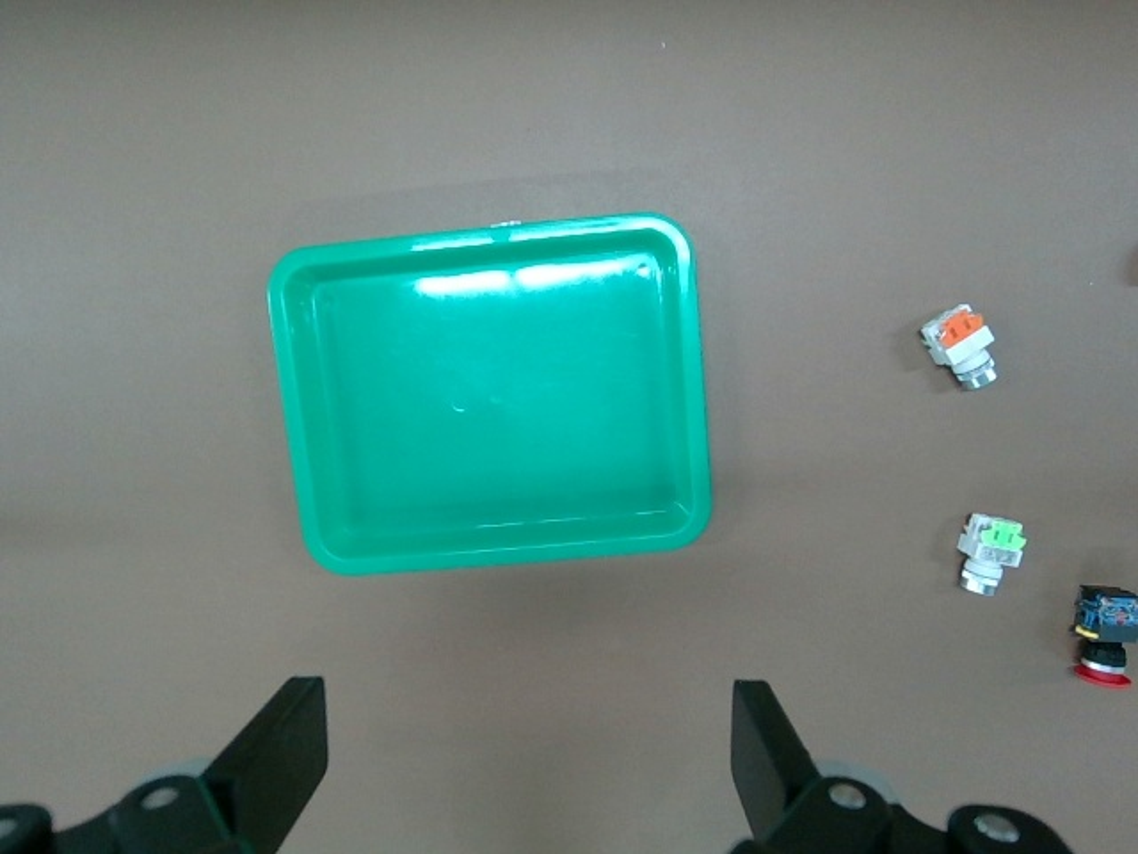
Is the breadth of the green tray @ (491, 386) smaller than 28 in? Yes.
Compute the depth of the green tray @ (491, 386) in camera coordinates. 22.3 in.
